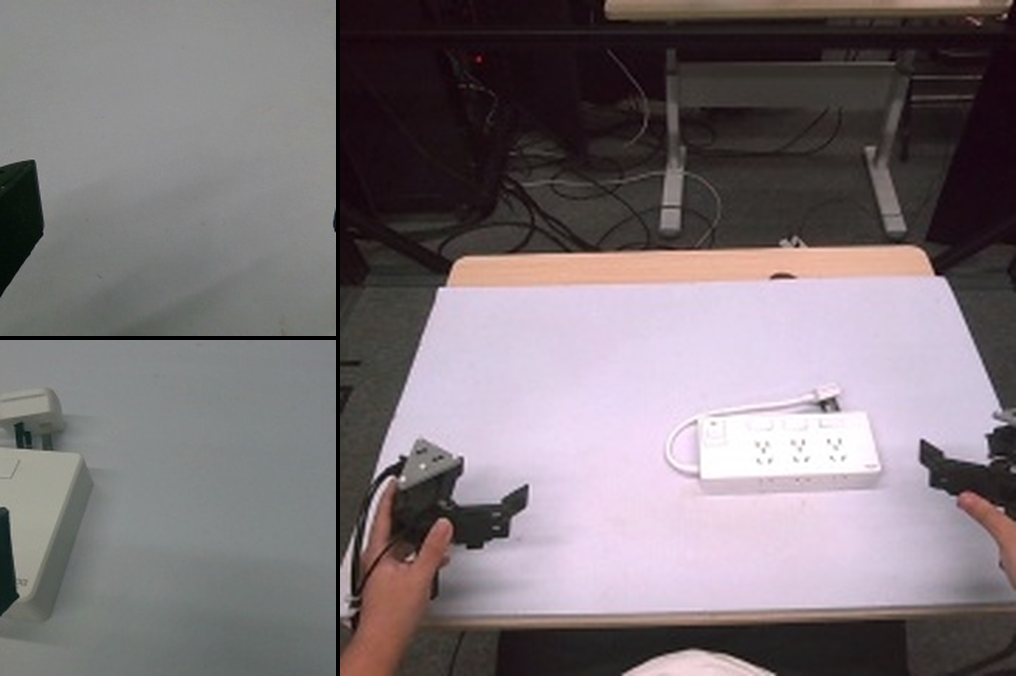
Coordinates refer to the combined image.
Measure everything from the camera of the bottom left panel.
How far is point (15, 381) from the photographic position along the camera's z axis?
289 mm

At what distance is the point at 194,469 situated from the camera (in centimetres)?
23.1

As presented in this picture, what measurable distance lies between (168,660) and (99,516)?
0.281ft

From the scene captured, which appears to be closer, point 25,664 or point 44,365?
point 25,664

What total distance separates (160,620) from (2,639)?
7.4cm

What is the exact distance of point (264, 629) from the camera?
174 millimetres

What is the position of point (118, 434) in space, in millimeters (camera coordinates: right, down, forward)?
(-33, -49, 251)

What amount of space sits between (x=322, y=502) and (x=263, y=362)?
0.433 ft

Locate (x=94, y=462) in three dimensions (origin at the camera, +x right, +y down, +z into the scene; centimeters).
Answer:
(-4.6, -2.9, 23.7)

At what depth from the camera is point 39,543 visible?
176 millimetres

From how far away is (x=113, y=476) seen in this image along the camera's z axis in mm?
230

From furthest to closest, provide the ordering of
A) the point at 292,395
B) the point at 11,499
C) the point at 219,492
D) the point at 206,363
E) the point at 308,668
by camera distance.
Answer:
1. the point at 206,363
2. the point at 292,395
3. the point at 219,492
4. the point at 11,499
5. the point at 308,668

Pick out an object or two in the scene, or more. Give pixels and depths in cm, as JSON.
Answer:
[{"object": "plug", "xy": [28, 411], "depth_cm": 22.1}]

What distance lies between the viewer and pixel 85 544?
7.98 inches

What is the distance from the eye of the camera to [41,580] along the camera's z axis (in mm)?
168

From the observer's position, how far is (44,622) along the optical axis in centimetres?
17.9

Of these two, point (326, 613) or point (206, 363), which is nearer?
point (326, 613)

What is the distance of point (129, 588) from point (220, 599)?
0.145ft
